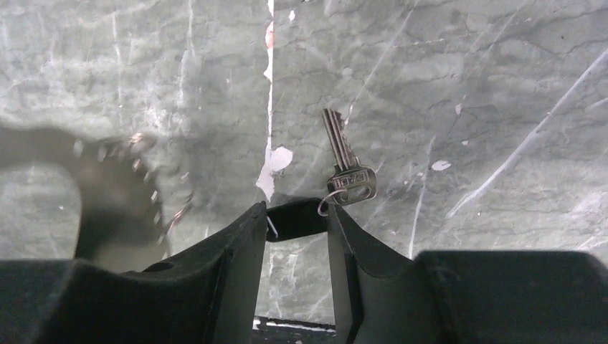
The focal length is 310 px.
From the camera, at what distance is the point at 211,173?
0.534ft

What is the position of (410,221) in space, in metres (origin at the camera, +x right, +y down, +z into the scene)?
(0.055, 0.028, 0.169)

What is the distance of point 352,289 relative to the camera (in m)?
0.062

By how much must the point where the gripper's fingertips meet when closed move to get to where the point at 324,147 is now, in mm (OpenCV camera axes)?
(13, -30, 2)

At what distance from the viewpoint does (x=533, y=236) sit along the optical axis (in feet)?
0.553

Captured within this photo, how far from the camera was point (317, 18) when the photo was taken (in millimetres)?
123

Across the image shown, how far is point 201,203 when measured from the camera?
0.173 metres

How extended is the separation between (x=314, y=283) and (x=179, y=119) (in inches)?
5.02

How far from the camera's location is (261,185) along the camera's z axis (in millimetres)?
164

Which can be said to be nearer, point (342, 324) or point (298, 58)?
point (342, 324)

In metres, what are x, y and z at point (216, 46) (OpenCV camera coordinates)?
(-0.039, -0.053, 0.131)

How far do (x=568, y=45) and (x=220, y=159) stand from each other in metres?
0.158

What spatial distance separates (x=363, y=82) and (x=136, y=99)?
106 millimetres

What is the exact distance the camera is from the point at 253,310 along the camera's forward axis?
0.111 meters

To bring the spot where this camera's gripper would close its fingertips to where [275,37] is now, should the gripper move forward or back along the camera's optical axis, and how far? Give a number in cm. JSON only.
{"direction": "back", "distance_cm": 2.2}

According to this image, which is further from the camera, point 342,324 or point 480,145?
point 480,145

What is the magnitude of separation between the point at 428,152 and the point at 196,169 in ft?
0.383

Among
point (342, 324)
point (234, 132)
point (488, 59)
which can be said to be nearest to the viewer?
point (342, 324)

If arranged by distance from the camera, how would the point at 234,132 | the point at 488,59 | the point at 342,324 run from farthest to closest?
1. the point at 234,132
2. the point at 488,59
3. the point at 342,324

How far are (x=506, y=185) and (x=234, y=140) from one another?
137 millimetres

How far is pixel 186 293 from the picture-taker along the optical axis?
0.167 feet

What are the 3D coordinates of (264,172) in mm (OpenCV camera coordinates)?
(-23, 1, 160)

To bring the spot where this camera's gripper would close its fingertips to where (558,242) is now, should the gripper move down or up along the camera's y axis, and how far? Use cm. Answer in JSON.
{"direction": "down", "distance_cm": 2.1}

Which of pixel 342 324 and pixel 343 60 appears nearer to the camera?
pixel 342 324

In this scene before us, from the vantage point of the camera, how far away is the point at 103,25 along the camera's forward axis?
0.425 feet

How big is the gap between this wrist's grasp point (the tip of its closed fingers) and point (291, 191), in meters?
0.018

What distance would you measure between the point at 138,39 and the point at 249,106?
54 mm
